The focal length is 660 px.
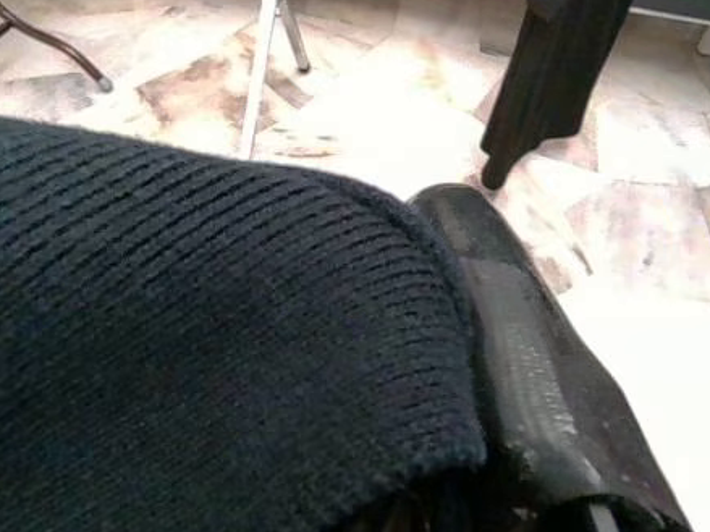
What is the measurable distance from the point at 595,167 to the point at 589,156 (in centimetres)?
3.1

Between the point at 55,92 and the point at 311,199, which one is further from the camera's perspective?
the point at 55,92

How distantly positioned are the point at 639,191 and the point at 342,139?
536 mm

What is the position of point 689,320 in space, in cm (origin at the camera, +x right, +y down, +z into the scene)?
(51.0, 8.4, 103.6)

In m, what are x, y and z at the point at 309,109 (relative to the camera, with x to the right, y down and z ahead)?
(-0.090, -0.304, 1.259)

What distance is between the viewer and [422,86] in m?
1.36

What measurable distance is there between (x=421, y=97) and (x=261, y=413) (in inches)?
52.30

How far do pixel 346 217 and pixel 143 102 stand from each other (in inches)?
49.62

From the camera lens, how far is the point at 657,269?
1087 millimetres

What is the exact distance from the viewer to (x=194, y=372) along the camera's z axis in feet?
0.19

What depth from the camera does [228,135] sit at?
118.0 cm

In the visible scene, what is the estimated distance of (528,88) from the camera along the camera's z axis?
1.04 m

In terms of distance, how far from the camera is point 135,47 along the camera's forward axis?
1.34 meters

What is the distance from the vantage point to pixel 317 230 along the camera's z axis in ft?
0.19

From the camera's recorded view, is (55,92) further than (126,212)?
Yes

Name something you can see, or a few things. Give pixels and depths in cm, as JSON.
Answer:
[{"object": "knit cloth", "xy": [107, 375], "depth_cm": 5.5}]

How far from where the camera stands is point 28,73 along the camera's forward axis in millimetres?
1233

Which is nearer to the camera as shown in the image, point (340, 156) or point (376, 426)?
point (376, 426)
